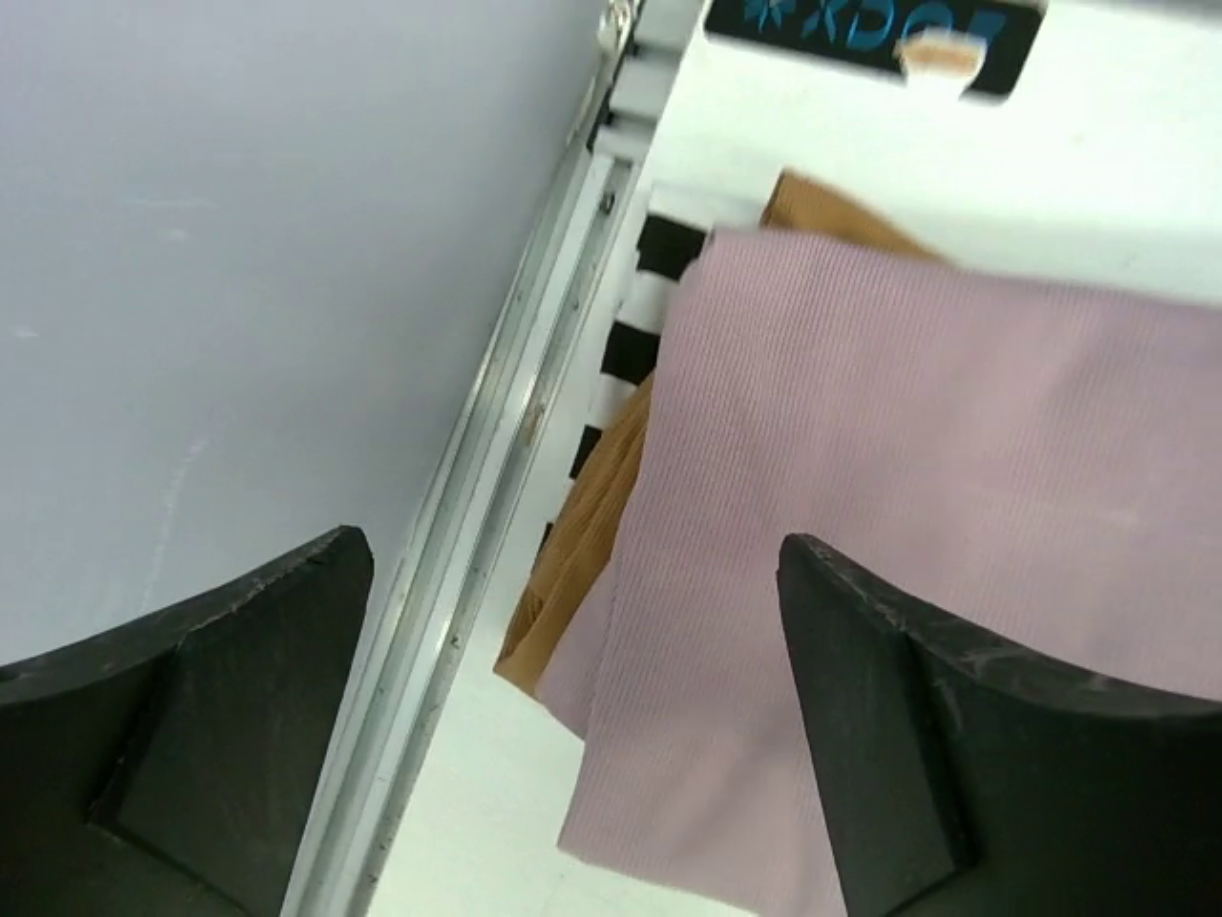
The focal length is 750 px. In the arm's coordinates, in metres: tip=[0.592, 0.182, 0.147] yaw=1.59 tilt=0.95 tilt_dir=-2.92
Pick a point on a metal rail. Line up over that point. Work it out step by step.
Metal rail: pixel (480, 518)
Spot straight below the gripper: (649, 532)
Offset right in the image ~ -0.090 m
Offset up in the image ~ 0.001 m
Image right, in the arm's axes = (cos(yaw), sin(yaw)) = (cos(1.59), sin(1.59)) = (-0.019, 1.000)
Image up, in the arm's axes = (-sin(yaw), cos(yaw)) = (-1.000, -0.019)
Move = offset right * image right + offset up * image up = -0.090 * (-0.019, 1.000) + 0.001 * (-1.000, -0.019) = (0.001, -0.090) m
Target = tip + move = (0.592, 0.182) + (0.001, -0.090) = (0.593, 0.092) m
Distance to move = sqrt(0.001**2 + (-0.090)**2) = 0.090 m
Lined up before moving (within 0.02 m)? 0.090 >= 0.02, so no
